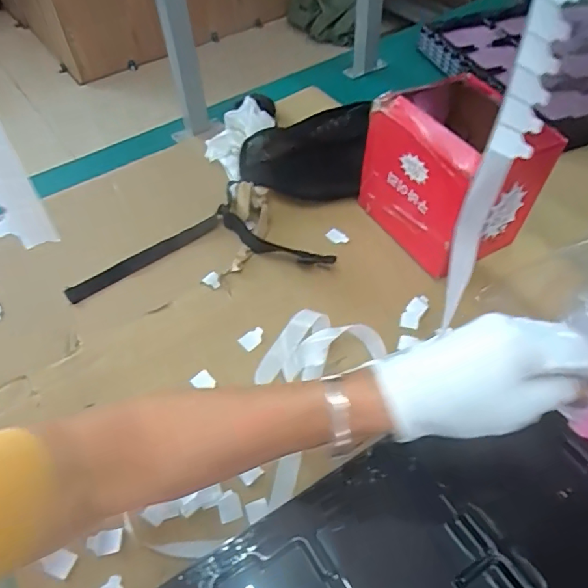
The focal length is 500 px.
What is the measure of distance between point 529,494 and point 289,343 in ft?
0.76

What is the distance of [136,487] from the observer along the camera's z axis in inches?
11.86

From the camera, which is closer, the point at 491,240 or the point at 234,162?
the point at 491,240

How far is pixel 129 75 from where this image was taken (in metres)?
2.27

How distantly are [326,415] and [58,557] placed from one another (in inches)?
9.69

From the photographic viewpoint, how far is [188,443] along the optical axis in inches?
12.02

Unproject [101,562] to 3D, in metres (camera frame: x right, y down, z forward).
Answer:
(-0.147, 0.204, 0.382)

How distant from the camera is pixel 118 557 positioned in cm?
38.4

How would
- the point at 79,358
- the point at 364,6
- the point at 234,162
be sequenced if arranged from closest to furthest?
1. the point at 79,358
2. the point at 234,162
3. the point at 364,6

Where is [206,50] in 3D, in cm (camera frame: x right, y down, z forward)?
(-43.4, -120.8, 248.4)

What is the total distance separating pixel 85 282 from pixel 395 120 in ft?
1.22

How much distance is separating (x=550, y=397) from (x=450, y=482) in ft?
0.37

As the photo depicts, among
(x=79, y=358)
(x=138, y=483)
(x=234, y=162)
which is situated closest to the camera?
(x=138, y=483)

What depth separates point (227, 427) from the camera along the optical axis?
1.008 feet

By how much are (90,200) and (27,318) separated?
175mm

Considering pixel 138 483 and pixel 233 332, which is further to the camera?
pixel 233 332

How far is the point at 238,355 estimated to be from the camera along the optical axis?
505 mm

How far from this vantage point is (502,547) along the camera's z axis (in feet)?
1.14

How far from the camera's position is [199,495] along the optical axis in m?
0.41

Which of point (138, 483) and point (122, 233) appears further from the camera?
point (122, 233)

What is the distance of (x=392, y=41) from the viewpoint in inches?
34.14

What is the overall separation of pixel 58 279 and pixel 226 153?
0.27 metres

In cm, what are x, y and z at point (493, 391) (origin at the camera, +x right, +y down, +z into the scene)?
(11.4, 5.6, 28.6)
